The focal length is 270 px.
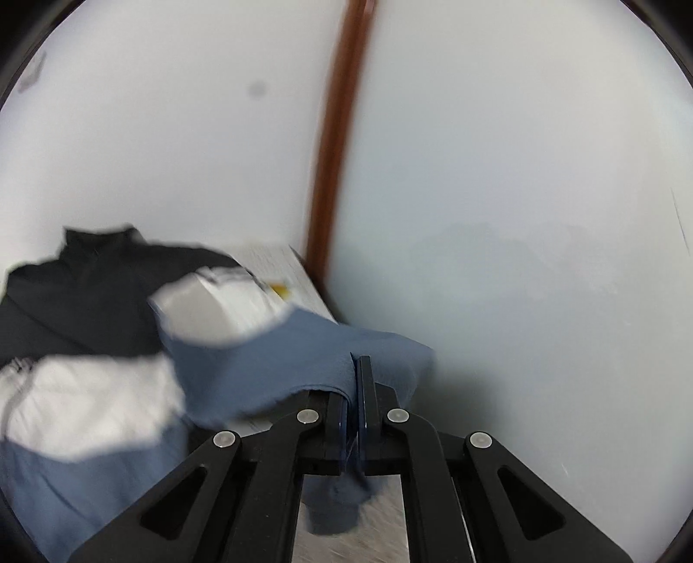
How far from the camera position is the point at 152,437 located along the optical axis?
0.159 m

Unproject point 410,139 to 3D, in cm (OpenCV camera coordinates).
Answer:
(8.5, -22.5, 34.3)

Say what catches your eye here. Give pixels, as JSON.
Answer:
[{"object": "jacket", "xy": [87, 389]}]

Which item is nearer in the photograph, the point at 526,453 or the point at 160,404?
the point at 160,404

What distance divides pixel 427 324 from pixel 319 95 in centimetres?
51.6

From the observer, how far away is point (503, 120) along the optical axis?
0.208 m

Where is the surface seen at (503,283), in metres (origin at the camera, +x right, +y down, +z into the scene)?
(0.159, -0.010, 0.251)

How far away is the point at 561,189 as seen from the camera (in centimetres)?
17.4

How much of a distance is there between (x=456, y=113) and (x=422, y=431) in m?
0.342

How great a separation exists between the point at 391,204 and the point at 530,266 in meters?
0.248

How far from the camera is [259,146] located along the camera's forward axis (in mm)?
481

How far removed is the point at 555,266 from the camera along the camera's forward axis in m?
0.195

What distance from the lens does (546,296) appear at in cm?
20.6

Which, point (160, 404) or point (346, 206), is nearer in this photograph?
point (160, 404)

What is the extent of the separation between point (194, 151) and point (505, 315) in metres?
0.598

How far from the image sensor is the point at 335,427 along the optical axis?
7.4 centimetres

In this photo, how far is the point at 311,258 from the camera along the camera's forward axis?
642 mm
